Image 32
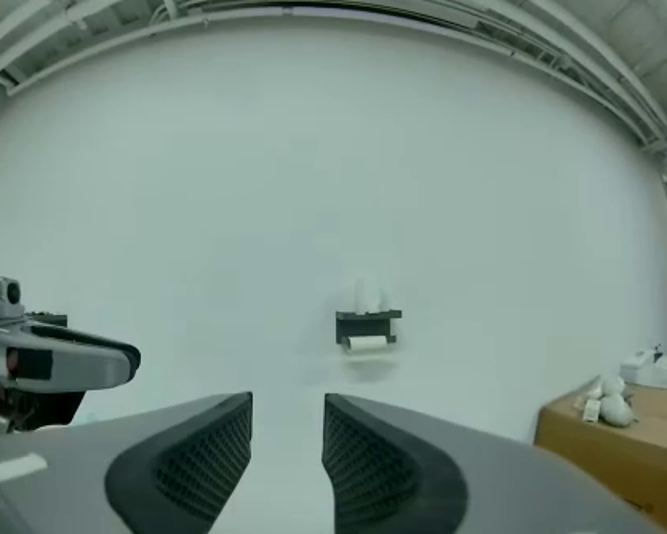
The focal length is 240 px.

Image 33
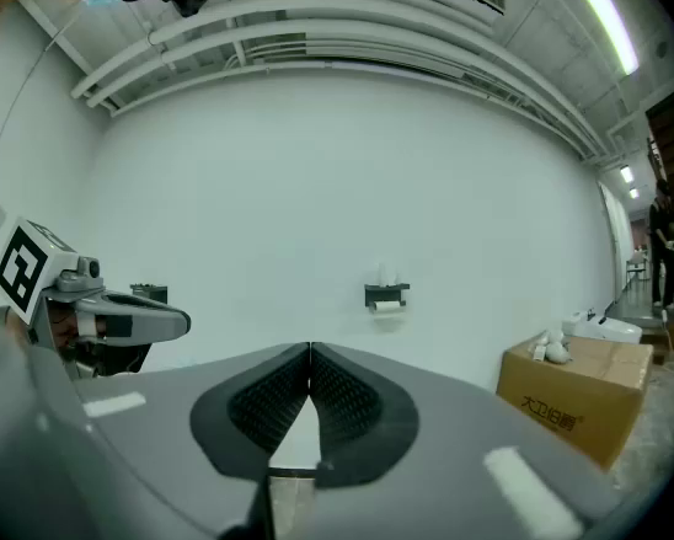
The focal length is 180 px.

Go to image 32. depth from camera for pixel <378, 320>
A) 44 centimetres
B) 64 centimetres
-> B
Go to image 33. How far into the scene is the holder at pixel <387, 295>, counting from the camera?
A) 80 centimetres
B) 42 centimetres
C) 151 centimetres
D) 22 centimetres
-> A
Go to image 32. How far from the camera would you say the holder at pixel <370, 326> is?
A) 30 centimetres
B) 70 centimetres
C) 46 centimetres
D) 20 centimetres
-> B
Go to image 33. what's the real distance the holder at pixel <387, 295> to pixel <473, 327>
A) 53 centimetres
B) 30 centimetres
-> A
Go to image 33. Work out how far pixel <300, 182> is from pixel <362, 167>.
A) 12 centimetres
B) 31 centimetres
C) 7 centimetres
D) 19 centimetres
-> B
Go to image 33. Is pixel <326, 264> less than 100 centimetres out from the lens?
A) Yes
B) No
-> A
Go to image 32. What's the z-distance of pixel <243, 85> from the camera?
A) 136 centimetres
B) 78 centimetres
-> B
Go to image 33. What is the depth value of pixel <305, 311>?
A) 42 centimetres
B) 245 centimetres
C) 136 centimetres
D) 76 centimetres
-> D
